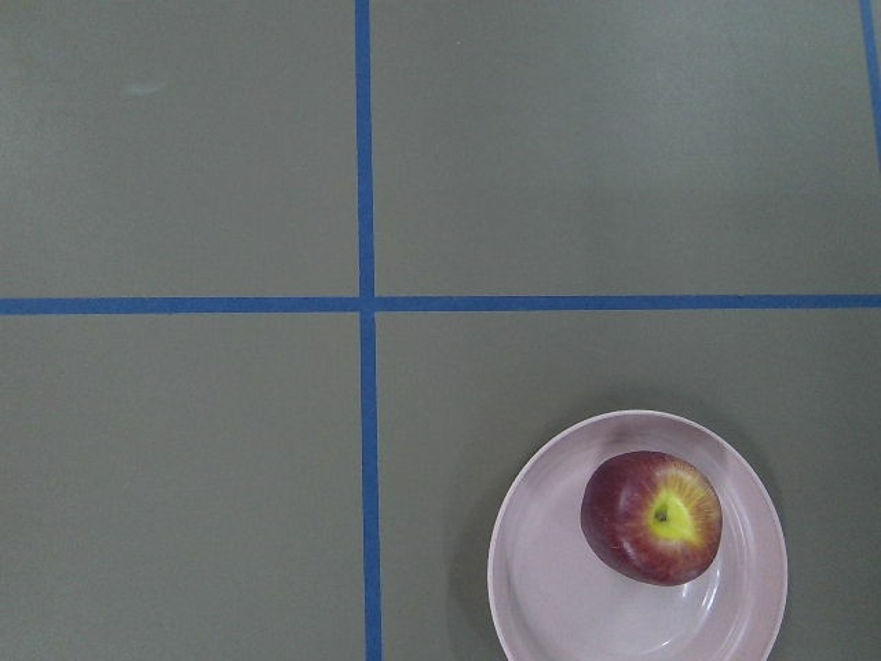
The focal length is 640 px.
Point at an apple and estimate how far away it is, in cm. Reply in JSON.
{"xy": [650, 508], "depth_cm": 36.8}
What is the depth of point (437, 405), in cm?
42.1
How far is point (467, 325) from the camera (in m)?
0.429
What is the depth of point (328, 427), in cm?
40.9
